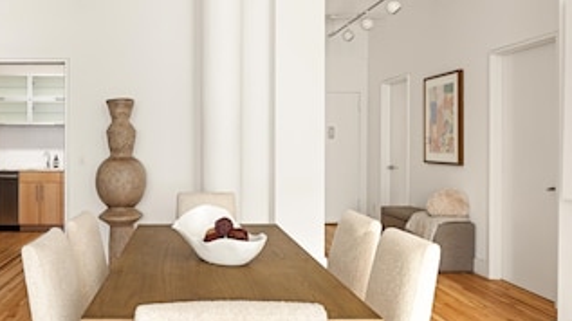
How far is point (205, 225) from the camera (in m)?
2.494
